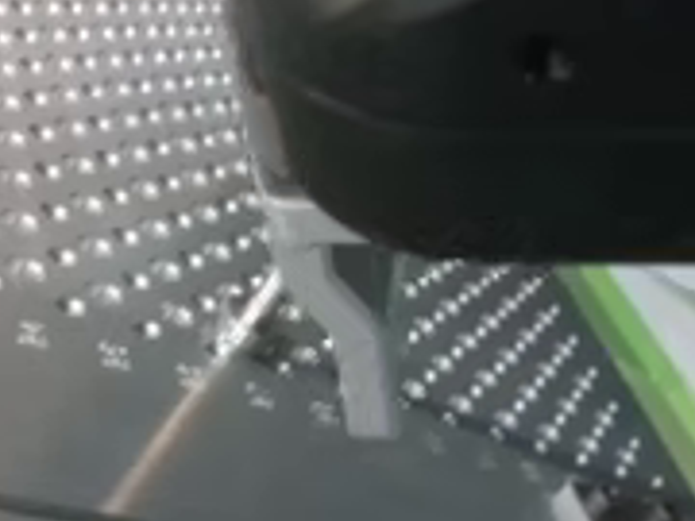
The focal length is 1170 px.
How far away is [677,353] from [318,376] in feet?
0.855

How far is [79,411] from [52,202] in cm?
8.3

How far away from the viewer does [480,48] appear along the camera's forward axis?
7.8cm

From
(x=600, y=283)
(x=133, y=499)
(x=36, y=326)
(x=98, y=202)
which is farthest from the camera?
(x=600, y=283)

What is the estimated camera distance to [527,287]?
489 millimetres

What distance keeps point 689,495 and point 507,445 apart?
3.73 inches

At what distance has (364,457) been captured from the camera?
1.039 feet

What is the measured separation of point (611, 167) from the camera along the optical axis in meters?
0.085

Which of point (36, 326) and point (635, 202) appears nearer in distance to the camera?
point (635, 202)

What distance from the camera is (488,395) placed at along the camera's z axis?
1.276 feet

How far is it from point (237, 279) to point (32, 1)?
5.59 inches

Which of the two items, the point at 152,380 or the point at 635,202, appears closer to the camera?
the point at 635,202

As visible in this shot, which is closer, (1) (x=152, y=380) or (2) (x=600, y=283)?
(1) (x=152, y=380)

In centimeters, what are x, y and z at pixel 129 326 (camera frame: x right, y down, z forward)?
(-5.4, 1.7, 30.6)

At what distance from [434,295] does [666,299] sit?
0.714 ft

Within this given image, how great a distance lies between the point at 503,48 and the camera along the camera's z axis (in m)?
0.078

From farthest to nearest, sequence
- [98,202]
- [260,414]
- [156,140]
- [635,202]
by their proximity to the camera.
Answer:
1. [156,140]
2. [98,202]
3. [260,414]
4. [635,202]

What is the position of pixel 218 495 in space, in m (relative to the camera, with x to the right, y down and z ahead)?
(-0.029, 0.054, 0.271)

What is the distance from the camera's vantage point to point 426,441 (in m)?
0.341

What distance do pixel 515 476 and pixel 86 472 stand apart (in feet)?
0.481

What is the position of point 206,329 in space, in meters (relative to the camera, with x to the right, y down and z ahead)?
(-0.037, 0.019, 0.324)

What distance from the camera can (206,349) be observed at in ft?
1.038

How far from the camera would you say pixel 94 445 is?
262 millimetres
